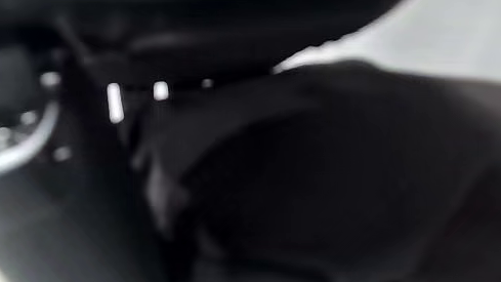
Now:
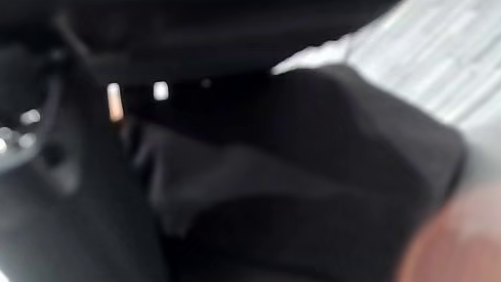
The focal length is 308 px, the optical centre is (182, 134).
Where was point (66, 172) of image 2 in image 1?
moved
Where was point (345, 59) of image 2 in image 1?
hidden
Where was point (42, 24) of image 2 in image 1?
on the gripper
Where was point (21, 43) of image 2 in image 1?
on the gripper
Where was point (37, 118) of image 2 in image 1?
moved
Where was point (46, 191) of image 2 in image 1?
on the gripper
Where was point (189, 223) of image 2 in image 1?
moved
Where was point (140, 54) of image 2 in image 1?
on the gripper
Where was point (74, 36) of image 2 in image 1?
on the gripper
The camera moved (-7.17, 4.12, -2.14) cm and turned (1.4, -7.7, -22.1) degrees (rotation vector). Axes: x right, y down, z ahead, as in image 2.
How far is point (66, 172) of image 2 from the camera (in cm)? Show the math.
Match in image 1: it moved, so can't triangulate
Depth ≈ 7.2 cm
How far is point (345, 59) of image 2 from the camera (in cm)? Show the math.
Match in image 1: hidden, so can't triangulate
Depth ≈ 110.4 cm
